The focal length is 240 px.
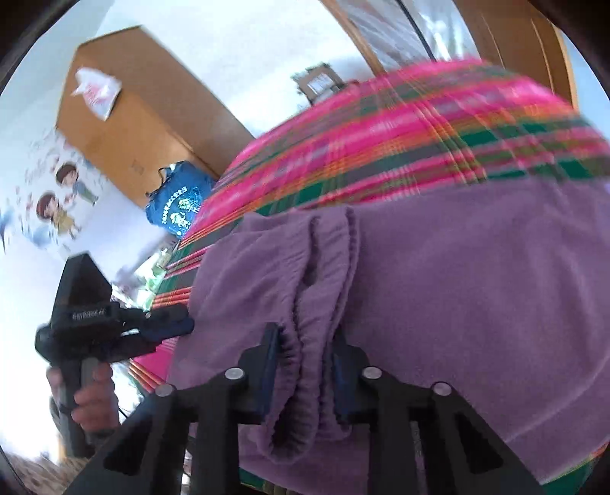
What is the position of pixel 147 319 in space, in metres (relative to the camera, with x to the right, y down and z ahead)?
(-0.146, 0.050, 0.181)

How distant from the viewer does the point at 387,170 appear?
0.637ft

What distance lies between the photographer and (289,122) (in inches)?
20.78

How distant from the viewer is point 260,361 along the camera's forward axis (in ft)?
0.287

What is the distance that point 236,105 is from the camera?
4.074ft

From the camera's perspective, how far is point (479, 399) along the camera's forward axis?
6.6 centimetres

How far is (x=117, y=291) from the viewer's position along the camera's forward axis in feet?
3.567

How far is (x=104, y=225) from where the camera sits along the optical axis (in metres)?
1.179

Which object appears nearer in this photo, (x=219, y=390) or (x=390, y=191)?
(x=219, y=390)

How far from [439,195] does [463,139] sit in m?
0.091

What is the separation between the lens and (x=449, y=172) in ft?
0.486

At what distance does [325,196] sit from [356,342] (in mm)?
158

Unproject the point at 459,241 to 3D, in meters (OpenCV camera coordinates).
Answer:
(0.089, -0.014, 0.110)

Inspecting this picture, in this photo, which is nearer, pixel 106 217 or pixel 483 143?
pixel 483 143

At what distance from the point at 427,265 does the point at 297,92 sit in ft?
4.634

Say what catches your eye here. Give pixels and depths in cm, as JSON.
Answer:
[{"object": "gathered waistband", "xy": [324, 274], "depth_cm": 13.7}]

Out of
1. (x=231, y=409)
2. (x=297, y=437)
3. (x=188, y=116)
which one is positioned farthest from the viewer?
(x=188, y=116)

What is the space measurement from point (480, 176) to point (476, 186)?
17 millimetres
